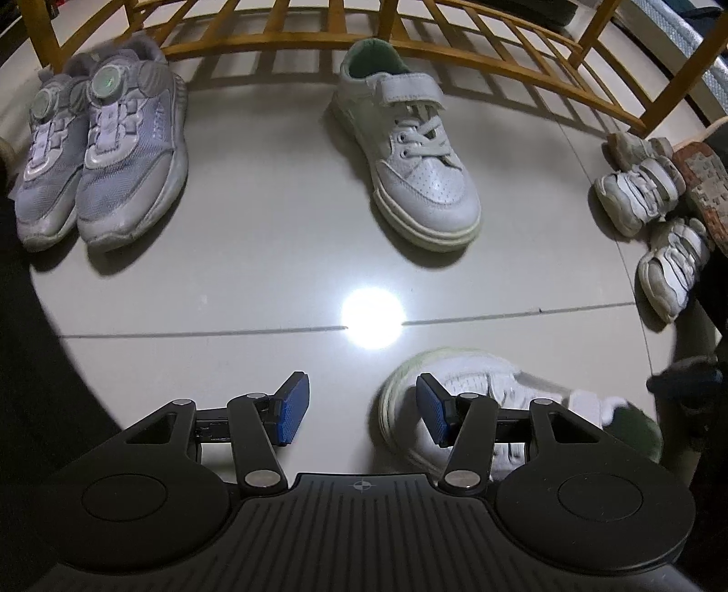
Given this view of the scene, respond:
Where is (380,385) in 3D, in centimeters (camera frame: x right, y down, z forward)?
(1.0, 5.2, 20.0)

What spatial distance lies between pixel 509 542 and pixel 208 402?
0.182 meters

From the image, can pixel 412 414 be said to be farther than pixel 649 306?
No

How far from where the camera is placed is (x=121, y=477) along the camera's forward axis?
0.052 m

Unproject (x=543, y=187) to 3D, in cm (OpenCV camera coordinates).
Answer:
(17.6, -10.9, 28.5)

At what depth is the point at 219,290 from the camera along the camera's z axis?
0.205 metres

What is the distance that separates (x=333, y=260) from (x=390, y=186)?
63 millimetres

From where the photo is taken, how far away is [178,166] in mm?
213

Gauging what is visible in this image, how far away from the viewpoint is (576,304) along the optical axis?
0.244 metres

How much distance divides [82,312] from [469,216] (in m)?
0.281

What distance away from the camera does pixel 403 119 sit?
204mm

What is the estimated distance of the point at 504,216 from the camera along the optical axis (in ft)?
0.857

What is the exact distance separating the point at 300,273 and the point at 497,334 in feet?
0.461

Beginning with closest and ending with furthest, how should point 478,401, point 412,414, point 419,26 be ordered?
point 478,401 < point 412,414 < point 419,26

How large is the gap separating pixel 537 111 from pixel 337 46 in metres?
0.254

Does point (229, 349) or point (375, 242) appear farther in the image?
point (375, 242)

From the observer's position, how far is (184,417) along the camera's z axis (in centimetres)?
8.5

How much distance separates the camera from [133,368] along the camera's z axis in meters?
0.177

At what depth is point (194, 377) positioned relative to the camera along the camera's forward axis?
0.184m

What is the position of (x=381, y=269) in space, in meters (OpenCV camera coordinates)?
(0.012, -0.020, 0.226)

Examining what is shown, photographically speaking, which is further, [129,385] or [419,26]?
[419,26]

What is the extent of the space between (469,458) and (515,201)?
0.856 ft

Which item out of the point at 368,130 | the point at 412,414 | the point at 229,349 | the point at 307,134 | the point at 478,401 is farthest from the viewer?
the point at 307,134
